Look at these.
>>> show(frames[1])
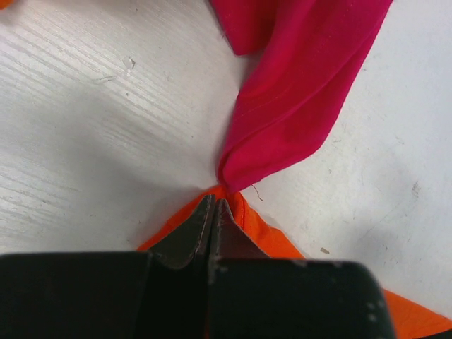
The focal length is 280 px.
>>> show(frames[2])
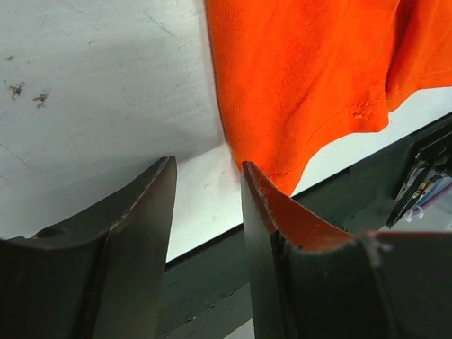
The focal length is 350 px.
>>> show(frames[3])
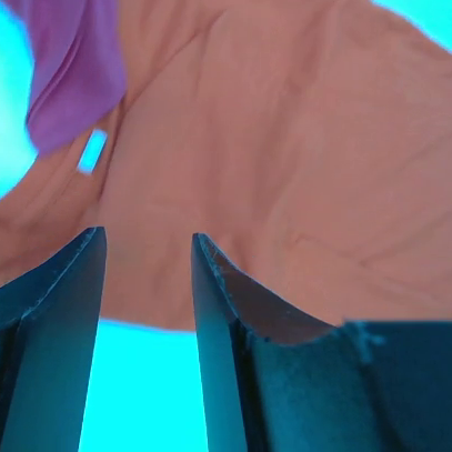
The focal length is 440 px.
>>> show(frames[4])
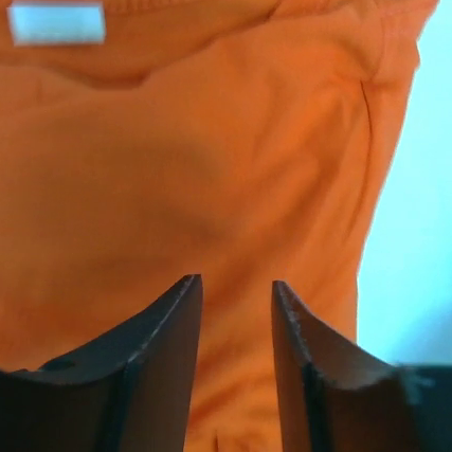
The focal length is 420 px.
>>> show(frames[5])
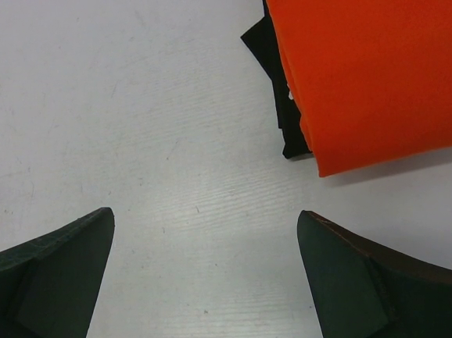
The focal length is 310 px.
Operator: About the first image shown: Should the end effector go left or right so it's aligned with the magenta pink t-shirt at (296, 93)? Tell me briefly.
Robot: From what I can see, right.
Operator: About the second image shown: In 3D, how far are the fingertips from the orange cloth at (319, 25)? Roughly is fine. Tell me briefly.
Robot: Approximately 77mm.
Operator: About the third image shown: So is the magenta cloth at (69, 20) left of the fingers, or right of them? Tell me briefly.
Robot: Left, judging by the image.
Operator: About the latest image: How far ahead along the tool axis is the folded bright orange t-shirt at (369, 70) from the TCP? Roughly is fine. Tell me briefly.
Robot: Approximately 102mm.
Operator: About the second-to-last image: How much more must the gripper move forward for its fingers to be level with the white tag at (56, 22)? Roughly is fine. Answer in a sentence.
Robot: It's 51mm.
